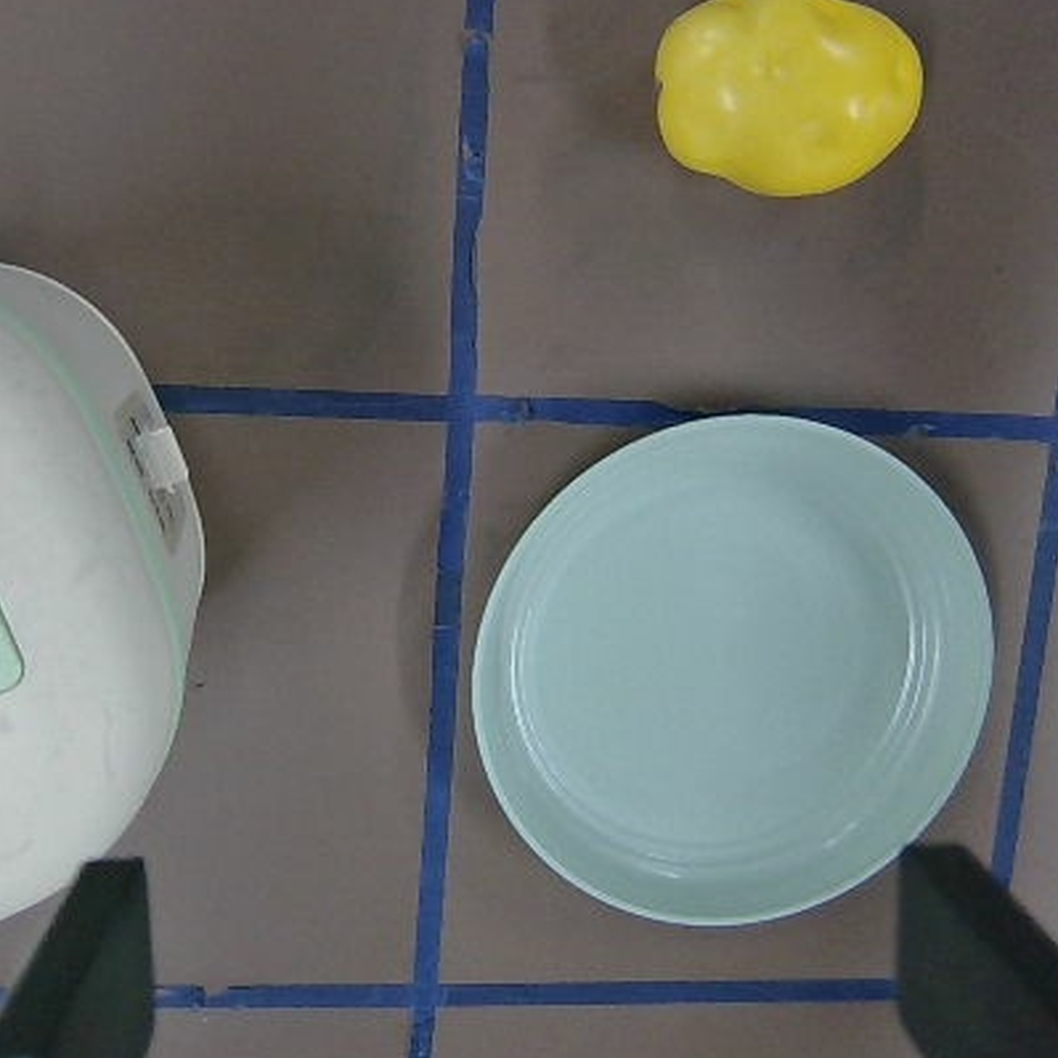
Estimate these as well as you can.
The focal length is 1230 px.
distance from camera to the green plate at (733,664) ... 47.9 centimeters
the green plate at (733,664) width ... 20.4 centimeters
